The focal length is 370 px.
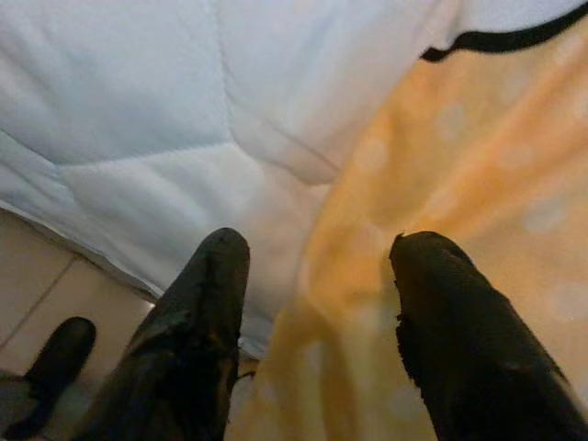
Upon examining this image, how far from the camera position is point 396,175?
4.89 inches

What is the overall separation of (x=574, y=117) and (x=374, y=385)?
0.332 feet

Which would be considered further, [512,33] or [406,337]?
[512,33]

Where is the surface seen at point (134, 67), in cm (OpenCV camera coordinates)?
(-5.8, -5.4, 13.5)

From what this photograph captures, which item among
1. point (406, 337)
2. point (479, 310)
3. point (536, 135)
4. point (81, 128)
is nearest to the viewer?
point (479, 310)

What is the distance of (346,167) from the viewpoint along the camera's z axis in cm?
13.3

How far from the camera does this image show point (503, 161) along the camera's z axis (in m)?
0.114

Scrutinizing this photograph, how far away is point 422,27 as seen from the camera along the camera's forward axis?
0.136m

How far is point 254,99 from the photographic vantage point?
0.136m

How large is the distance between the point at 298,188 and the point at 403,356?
2.74 inches

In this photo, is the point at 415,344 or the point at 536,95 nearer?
the point at 415,344

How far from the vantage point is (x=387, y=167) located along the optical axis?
127mm

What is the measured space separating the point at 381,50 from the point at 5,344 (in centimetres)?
73.3

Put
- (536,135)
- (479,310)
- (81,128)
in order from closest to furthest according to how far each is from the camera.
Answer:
(479,310), (536,135), (81,128)

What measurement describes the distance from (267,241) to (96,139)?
0.079 m

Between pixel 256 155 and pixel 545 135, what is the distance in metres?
0.095

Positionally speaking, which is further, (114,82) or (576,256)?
(114,82)

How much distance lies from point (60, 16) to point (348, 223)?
0.128m

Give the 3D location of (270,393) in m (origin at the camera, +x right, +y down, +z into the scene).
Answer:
(-0.007, 0.058, 0.120)

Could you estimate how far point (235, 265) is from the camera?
0.085 m

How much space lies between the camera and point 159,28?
13.4 cm

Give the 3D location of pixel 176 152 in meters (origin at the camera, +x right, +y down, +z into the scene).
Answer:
(-0.045, -0.024, 0.142)

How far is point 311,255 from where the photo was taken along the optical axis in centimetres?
12.8
